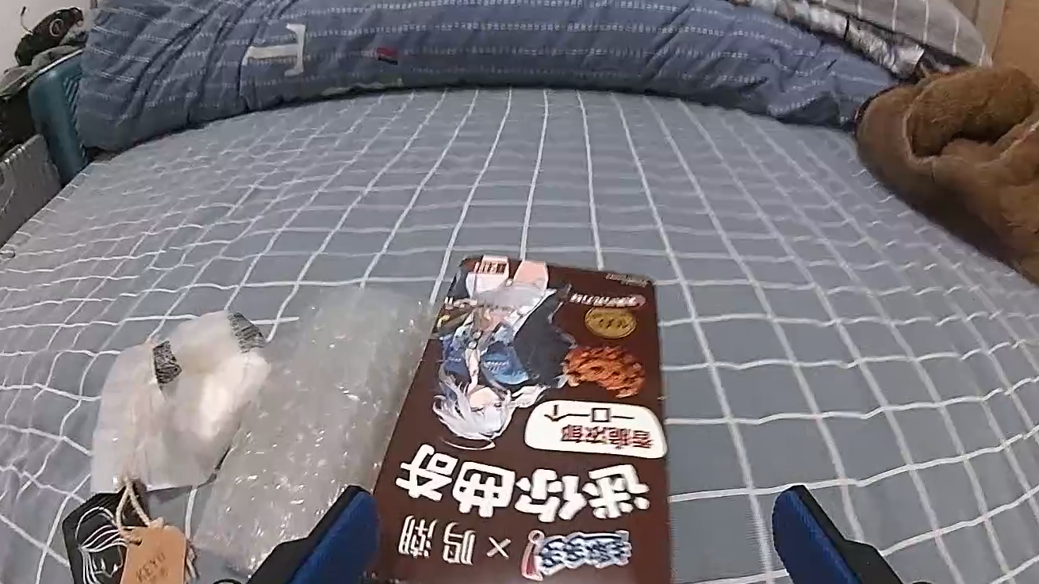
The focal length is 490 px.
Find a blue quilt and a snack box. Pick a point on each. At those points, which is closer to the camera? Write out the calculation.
Blue quilt: at (450, 17), depth ≈ 54.6 cm
Snack box: at (546, 445), depth ≈ 15.0 cm
Comparison: 15.0 < 54.6
Closer to the camera: snack box
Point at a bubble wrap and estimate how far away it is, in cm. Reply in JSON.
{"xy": [316, 414], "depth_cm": 16.8}
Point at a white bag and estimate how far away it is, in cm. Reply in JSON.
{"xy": [181, 414], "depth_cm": 16.7}
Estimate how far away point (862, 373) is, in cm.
25.0
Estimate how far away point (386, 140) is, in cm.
49.0
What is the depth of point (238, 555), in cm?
13.1
